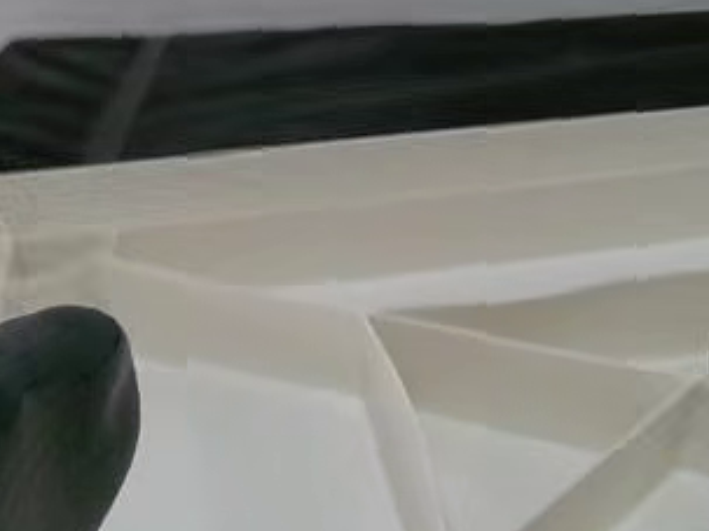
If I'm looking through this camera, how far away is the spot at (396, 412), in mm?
263 millimetres
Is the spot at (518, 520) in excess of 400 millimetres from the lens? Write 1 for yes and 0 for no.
0
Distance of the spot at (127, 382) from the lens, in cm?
9.8 centimetres
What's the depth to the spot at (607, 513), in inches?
9.2 inches
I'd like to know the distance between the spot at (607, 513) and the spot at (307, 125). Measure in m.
0.247 metres
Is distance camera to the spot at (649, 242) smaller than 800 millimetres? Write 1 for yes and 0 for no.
1
